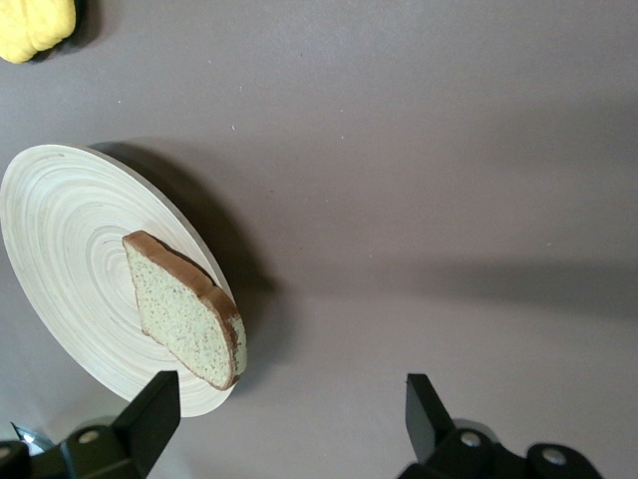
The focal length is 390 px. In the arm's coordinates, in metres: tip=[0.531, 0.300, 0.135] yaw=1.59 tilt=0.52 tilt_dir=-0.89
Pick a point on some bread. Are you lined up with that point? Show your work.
Bread: pixel (186, 313)
Going straight down, the gripper lands at: (383, 251)
Offset right in the image ≈ -0.146 m
Offset up in the image ≈ -0.061 m
Image right, in the arm's axes = (cos(yaw), sin(yaw)) = (cos(1.59), sin(1.59)) = (-0.019, 1.000)
Image up, in the arm's axes = (-sin(yaw), cos(yaw)) = (-1.000, -0.019)
Move = offset right · image right + offset up · image up = -0.146 · (-0.019, 1.000) + (-0.061) · (-1.000, -0.019) = (0.064, -0.145) m
New position = tip + move = (0.531, 0.300) + (0.064, -0.145) = (0.595, 0.155) m
Distance to move = √(0.064² + (-0.145)²) = 0.158 m
Lined up (within 0.02 m)? 0.158 ≥ 0.02, so no
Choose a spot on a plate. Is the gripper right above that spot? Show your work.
Plate: pixel (72, 200)
Going straight down, the gripper lands at: (383, 251)
Offset right in the image ≈ -0.297 m
Offset up in the image ≈ 0.009 m
Image right, in the arm's axes = (cos(yaw), sin(yaw)) = (cos(1.59), sin(1.59)) = (-0.019, 1.000)
Image up, in the arm's axes = (-sin(yaw), cos(yaw)) = (-1.000, -0.019)
Move = offset right · image right + offset up · image up = -0.297 · (-0.019, 1.000) + 0.009 · (-1.000, -0.019) = (-0.003, -0.297) m
New position = tip + move = (0.531, 0.300) + (-0.003, -0.297) = (0.528, 0.003) m
Distance to move = √((-0.003)² + (-0.297)²) = 0.297 m
Lined up (within 0.02 m)? 0.297 ≥ 0.02, so no
